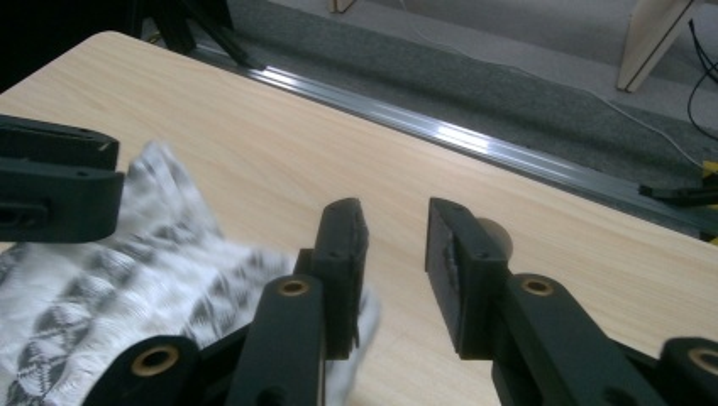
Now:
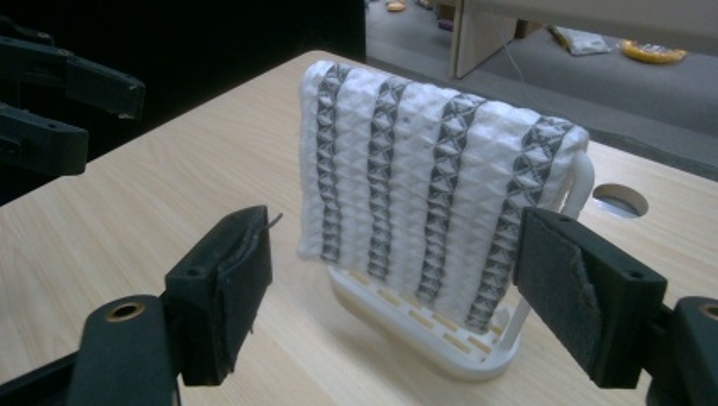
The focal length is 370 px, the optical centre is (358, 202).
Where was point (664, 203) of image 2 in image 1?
[526, 238]
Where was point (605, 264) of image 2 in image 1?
on the gripper
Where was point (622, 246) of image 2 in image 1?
hidden
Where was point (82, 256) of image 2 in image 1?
out of view
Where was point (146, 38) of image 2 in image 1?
out of view
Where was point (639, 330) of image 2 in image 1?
on the gripper
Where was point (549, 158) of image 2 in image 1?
out of view
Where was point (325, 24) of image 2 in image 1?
out of view
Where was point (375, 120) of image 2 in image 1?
out of view
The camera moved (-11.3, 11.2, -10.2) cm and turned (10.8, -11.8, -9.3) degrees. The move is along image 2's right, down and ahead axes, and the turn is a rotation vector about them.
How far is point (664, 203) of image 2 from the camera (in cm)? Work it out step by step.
In image 1: (526, 238)
Lens distortion: small
Corrected for the turn = (526, 238) rotated by (-10.8, 11.8, 9.3) degrees = (624, 359)
Shift in y = 359 − 203 = 156 px
Pixels from centre = 359 − 202 = 157 px
Depth = (focal length × move down − pixels from centre × move ahead) ÷ shift = (370 × 11.2 − 157 × (-10.2)) ÷ 156 = (4144 − (-1601.4)) ÷ 156 = 5745.4 ÷ 156 = 36.8 cm
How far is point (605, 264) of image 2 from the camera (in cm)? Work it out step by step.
In image 1: it moves with the camera, so can't triangulate
Depth by eye ≈ 6.9 cm
